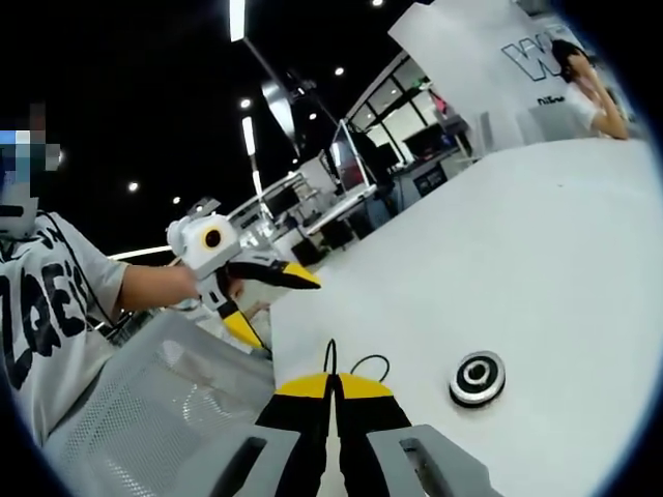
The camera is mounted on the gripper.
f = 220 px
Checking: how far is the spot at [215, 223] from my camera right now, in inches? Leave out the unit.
10
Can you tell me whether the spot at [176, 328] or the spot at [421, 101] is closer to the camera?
spot at [176, 328]
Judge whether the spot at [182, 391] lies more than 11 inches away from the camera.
No.
